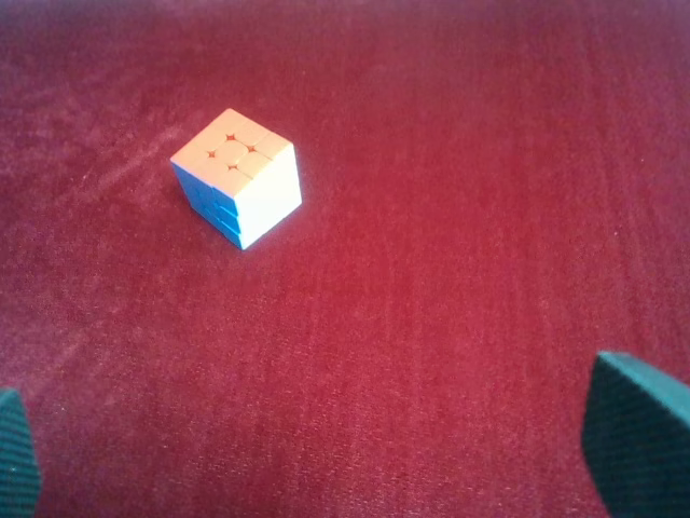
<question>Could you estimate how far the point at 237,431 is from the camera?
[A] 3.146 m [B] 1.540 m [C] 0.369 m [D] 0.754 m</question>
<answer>C</answer>
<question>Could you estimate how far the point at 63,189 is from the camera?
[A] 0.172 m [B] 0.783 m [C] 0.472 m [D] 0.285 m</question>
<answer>C</answer>
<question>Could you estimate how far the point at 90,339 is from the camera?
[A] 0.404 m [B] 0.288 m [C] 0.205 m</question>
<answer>A</answer>
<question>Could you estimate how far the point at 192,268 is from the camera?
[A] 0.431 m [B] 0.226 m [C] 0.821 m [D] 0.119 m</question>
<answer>A</answer>
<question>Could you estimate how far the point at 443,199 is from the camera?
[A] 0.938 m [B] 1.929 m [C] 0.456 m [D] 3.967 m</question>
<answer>C</answer>
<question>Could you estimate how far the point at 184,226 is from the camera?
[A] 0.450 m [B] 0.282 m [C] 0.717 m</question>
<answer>A</answer>
